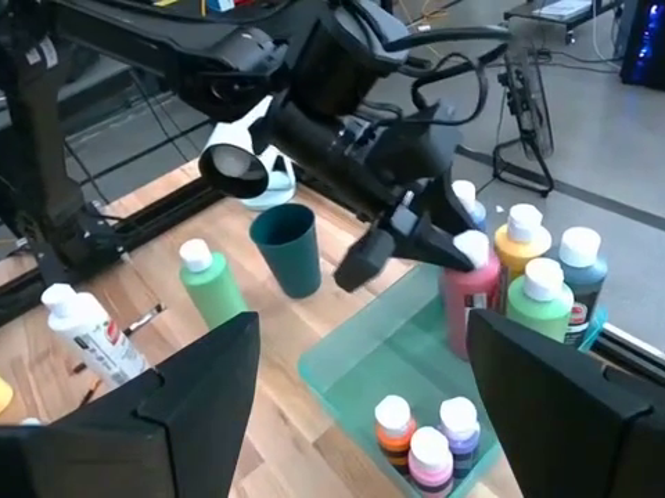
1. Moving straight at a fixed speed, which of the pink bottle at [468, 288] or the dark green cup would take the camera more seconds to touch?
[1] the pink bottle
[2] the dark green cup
2
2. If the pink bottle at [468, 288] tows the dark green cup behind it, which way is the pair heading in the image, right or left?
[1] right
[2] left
1
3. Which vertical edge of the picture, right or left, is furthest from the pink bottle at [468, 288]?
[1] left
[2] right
1
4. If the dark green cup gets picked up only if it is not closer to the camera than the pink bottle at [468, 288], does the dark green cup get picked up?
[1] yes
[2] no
1
